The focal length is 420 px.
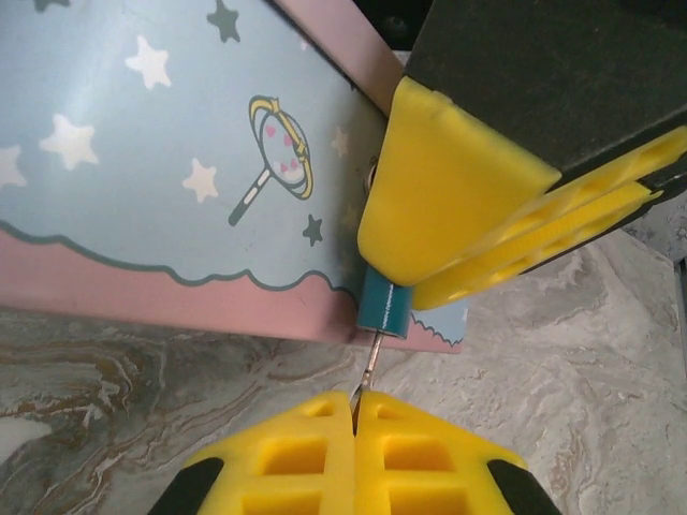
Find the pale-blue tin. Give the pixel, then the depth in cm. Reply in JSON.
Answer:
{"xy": [161, 150], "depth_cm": 6.2}

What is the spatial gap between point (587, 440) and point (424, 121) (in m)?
0.279

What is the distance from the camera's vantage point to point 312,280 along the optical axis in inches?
3.53

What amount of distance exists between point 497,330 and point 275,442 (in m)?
0.269

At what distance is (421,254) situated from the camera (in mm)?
80

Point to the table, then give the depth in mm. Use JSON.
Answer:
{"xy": [129, 397], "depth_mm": 184}

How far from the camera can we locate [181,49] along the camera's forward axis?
0.061m

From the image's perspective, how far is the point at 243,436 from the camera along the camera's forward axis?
7.1cm

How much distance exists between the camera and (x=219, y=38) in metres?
0.063

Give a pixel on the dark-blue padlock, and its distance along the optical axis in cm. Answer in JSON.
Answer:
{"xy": [383, 304], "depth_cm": 9.1}

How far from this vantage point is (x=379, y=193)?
7.7cm

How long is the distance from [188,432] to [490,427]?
165 mm

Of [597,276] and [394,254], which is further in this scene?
[597,276]

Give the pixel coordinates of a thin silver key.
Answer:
[369,363]

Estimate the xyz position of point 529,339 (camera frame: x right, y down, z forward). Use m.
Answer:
(0.141, 0.061, 0.314)

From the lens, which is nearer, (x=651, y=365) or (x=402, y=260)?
(x=402, y=260)

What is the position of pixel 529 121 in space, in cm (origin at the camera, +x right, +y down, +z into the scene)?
(2.5, -1.8, 5.6)

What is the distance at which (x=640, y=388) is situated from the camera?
0.318 metres

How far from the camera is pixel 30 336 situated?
7.39 inches

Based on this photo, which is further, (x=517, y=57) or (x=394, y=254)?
(x=394, y=254)

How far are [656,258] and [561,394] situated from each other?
1.168 feet
